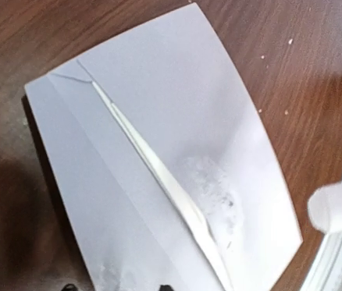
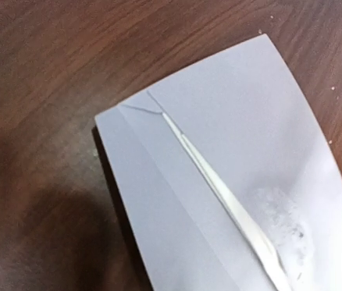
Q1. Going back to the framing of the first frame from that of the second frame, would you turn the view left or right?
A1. Right.

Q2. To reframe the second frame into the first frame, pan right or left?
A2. Right.

